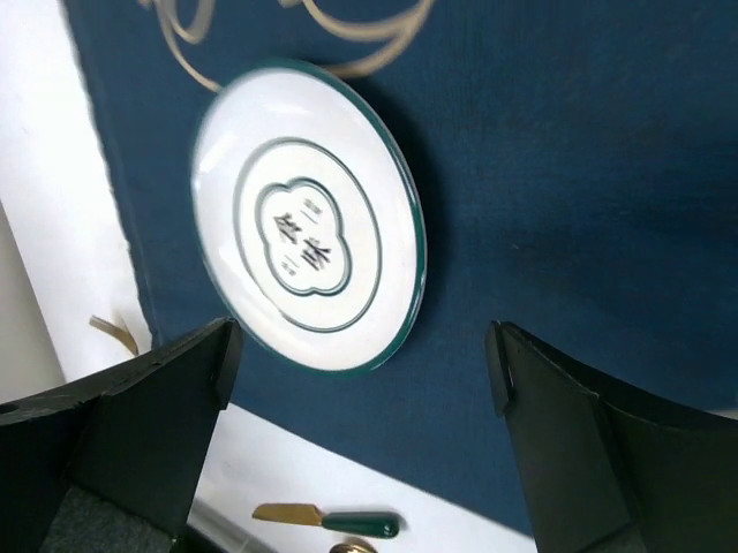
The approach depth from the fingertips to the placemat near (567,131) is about 72 mm.
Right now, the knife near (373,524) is 233 mm from the gripper tips.
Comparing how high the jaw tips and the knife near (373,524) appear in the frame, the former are higher.
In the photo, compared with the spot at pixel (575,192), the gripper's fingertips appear lower.
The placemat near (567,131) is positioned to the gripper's right.
